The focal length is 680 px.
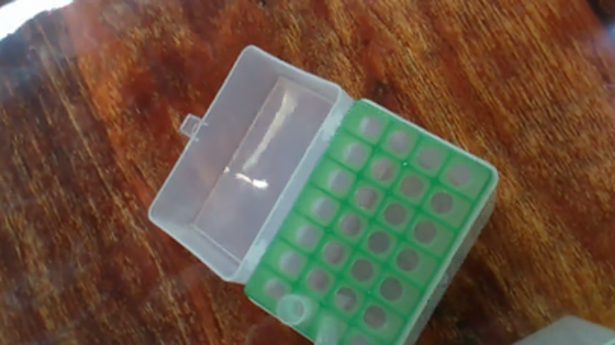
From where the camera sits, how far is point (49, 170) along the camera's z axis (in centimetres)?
52.5

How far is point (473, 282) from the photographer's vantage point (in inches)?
18.53

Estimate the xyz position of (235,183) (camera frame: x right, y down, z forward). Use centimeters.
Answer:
(-4.7, 0.7, 45.0)

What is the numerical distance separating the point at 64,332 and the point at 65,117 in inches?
6.30

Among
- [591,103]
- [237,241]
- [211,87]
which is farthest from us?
[211,87]

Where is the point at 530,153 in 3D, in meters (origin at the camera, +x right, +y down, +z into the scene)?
(0.155, -0.013, 0.471)

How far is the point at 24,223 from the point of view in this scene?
1.720ft

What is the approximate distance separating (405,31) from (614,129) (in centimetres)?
16.0

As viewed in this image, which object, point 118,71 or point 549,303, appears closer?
point 549,303

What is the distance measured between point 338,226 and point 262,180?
119 millimetres

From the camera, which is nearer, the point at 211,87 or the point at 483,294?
the point at 483,294

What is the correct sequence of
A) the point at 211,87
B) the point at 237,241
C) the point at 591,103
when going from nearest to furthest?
the point at 237,241, the point at 591,103, the point at 211,87

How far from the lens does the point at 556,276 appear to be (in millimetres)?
462

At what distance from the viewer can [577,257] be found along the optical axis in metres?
0.461

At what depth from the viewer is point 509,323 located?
465 millimetres

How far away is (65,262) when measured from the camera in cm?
51.7

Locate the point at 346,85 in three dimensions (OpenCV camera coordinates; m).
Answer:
(0.028, -0.063, 0.495)

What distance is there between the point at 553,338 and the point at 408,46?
0.222 metres

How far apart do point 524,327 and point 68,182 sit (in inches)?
13.66

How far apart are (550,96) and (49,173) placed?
37.1 centimetres

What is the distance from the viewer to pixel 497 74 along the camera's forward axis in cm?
47.7

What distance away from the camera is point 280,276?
1.134 feet

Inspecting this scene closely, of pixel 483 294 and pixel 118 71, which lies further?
pixel 118 71
